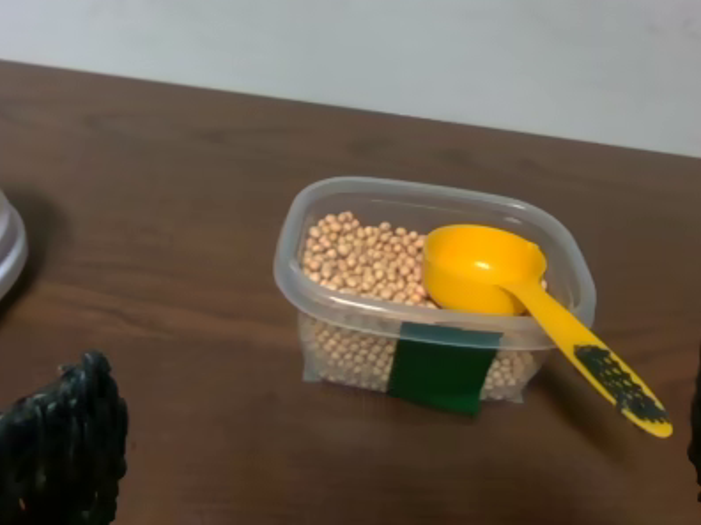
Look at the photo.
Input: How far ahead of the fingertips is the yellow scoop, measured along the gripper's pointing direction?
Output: 8 inches
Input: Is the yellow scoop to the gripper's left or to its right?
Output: right
